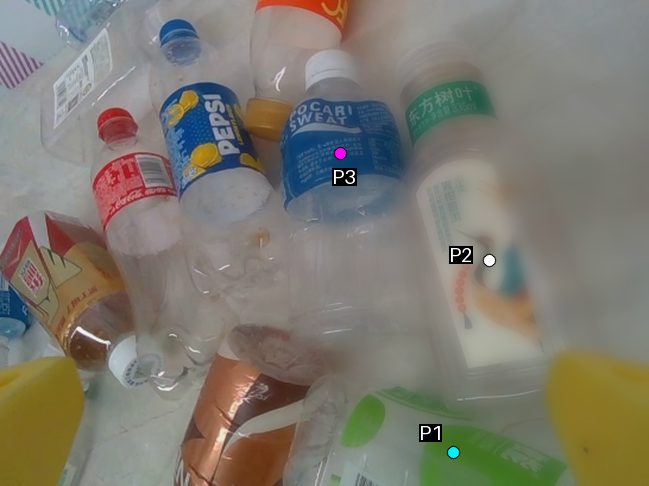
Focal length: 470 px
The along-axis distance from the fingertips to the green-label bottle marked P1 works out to 1.6 in.
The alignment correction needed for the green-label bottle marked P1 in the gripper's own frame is 2.0 in right and 3.1 in down.
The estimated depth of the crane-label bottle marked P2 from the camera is 6.6 in.
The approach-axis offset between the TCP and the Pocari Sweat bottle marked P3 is 5.5 in.
